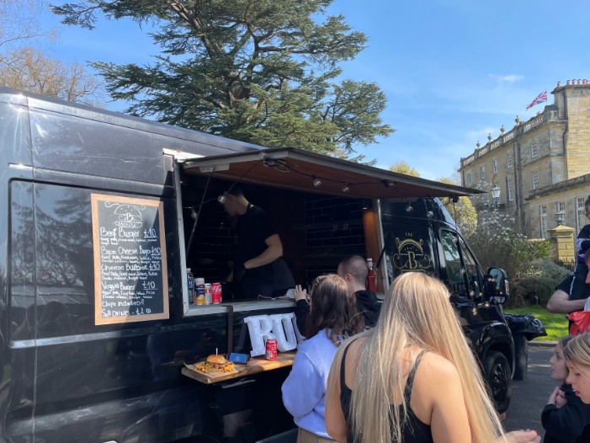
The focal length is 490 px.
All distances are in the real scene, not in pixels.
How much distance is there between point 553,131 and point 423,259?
1758 inches

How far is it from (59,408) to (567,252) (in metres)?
21.6

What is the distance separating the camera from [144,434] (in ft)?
8.10

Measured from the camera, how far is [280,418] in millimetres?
3259

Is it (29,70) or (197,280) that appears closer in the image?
(197,280)

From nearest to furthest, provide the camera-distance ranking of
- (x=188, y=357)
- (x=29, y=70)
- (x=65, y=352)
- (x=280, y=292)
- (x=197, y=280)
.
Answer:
(x=65, y=352) < (x=188, y=357) < (x=197, y=280) < (x=280, y=292) < (x=29, y=70)

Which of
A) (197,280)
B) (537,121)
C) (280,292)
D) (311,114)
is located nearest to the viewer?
(197,280)

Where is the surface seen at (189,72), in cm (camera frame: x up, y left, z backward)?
(513, 362, -1691)

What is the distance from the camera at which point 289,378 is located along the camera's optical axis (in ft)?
8.62

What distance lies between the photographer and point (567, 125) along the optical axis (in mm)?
43141

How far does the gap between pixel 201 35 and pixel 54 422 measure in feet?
57.8

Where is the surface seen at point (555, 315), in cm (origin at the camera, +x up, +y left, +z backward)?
(-263, -730, -1383)

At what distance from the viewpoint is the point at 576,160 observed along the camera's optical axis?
1699 inches

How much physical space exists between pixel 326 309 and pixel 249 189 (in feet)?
9.84

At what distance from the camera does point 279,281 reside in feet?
14.7

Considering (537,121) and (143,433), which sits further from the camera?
(537,121)

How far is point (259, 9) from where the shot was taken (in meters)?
17.7

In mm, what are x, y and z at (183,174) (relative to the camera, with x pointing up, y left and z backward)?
(324, 779, -3405)

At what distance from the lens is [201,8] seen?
17762mm

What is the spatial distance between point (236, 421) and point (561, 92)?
161ft

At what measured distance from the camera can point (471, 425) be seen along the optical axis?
1.70 metres

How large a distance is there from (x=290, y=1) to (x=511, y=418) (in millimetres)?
17182

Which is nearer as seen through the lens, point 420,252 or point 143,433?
point 143,433
